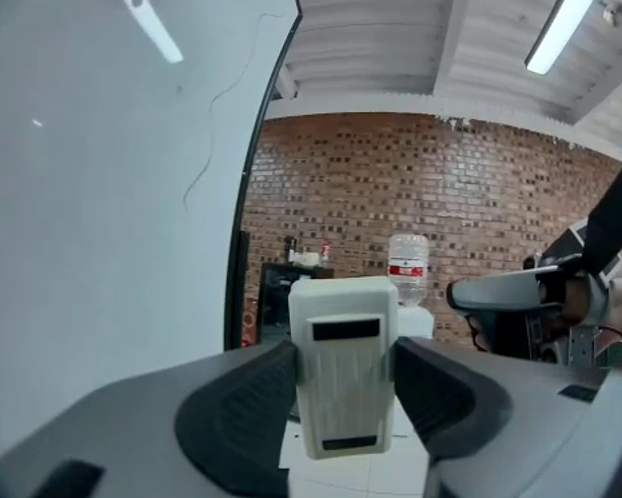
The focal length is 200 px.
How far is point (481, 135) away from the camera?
131.5 cm

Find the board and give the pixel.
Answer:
[82, 164]

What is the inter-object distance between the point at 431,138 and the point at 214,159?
1953 mm

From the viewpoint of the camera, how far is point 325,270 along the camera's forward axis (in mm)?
1477

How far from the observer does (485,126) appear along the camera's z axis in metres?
1.30

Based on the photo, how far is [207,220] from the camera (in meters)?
0.31

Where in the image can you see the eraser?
(346, 327)

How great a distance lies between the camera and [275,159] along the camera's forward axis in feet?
6.64

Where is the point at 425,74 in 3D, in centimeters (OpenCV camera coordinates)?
(110.6, -183.0, 142.4)

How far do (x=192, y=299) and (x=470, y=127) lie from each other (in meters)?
2.35

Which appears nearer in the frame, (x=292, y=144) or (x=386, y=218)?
(x=386, y=218)

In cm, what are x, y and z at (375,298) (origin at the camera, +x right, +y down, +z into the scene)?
(3.2, 2.5, 9.7)

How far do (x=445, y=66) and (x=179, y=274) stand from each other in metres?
2.28

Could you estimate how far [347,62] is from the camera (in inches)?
62.12

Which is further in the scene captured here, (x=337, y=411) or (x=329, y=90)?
(x=329, y=90)

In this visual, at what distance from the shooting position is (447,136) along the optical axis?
143.5 centimetres

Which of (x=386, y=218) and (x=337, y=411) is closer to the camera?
(x=337, y=411)

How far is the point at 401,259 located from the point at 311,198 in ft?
3.33

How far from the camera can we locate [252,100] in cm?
33.8
